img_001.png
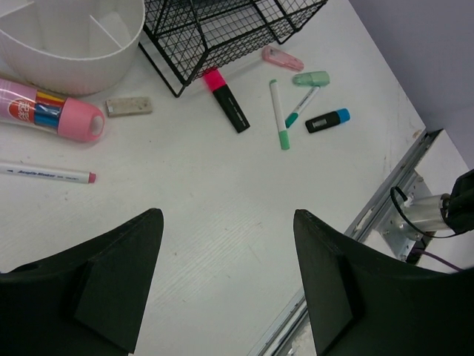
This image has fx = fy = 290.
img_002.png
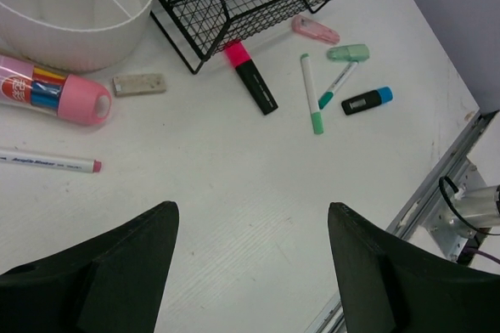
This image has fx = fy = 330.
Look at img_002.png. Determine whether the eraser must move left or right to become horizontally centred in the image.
Right
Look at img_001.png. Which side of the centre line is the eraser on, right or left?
Left
